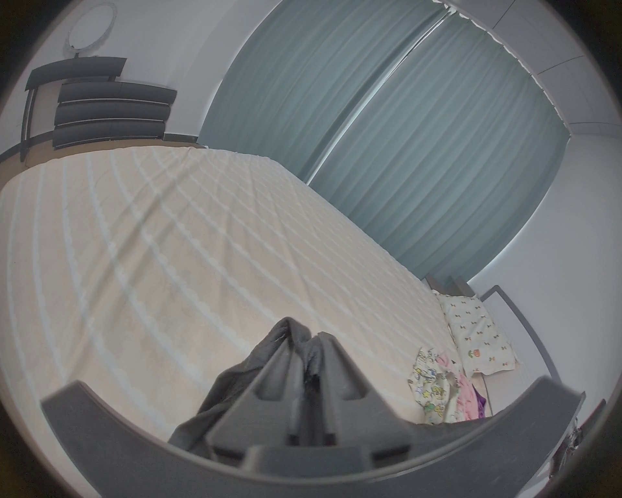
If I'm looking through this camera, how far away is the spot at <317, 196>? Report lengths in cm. 106.7 cm
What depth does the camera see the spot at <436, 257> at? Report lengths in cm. 132.0 cm
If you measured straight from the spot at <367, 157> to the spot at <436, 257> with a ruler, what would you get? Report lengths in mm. 1076 mm
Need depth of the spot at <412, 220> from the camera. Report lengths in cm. 127.5 cm
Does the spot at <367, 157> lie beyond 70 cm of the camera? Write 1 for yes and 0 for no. 1
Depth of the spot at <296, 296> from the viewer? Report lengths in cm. 36.1 cm
